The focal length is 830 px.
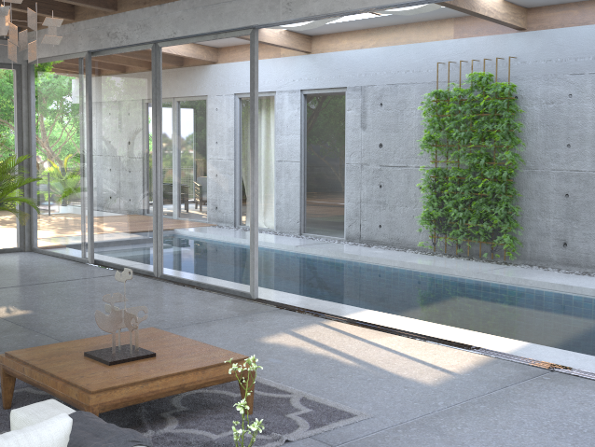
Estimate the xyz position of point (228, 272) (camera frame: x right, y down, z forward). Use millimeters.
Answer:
(-731, 521, 8813)

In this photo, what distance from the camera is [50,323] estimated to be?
7405 millimetres

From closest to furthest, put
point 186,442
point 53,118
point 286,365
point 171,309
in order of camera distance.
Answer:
point 186,442 → point 286,365 → point 171,309 → point 53,118

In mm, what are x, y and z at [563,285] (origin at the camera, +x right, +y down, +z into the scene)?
(3037, 703, 9304)

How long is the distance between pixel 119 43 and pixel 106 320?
5869 millimetres

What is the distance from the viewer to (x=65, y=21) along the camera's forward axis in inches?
429

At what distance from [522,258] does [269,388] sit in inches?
249

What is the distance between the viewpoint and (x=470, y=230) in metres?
11.2

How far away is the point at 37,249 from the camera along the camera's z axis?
1208cm

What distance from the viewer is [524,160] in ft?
35.2

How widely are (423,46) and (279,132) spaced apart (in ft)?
11.4

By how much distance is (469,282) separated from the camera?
991 centimetres

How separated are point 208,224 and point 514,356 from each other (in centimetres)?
398

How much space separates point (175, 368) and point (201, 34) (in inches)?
198

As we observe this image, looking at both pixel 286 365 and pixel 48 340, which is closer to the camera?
pixel 286 365

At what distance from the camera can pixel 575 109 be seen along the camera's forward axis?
398 inches

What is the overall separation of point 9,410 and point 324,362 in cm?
217

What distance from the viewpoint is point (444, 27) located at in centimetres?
1170

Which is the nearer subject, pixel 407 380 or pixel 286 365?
pixel 407 380

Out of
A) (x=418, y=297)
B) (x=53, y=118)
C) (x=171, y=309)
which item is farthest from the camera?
(x=53, y=118)

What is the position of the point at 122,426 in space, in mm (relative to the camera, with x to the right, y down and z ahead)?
(-969, 1124, 4685)

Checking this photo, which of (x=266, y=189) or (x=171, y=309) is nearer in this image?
(x=171, y=309)

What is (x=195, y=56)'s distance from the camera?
903 cm
